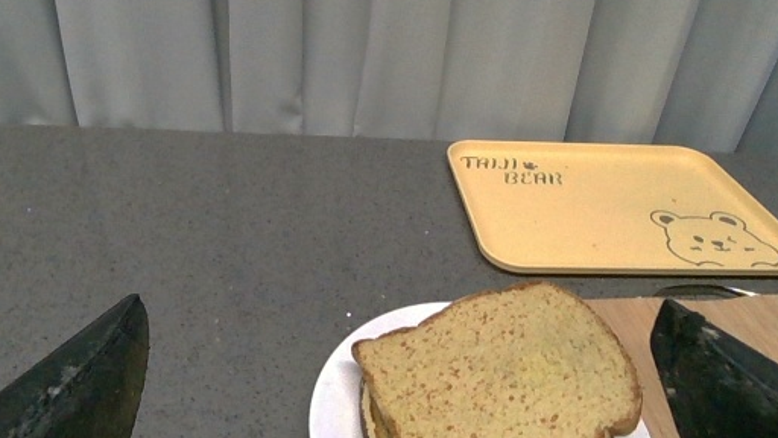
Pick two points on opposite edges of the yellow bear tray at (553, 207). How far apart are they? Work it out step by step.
Actual size ≈ 31.7 cm
Opposite edges: (465, 206), (769, 214)
Size in pixels = sqrt((769 - 465)^2 + (214 - 206)^2) = 304 px
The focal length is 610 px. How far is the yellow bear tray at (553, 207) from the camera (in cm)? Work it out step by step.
Distance from the camera = focal length * actual size / size in pixels = 610 * 31.7 / 304 = 63.6 cm
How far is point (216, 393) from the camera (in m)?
0.402
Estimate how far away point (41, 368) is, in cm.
7.8
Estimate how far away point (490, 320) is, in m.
0.365
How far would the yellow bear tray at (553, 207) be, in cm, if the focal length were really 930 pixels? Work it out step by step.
Distance from the camera = focal length * actual size / size in pixels = 930 * 31.7 / 304 = 97.0 cm
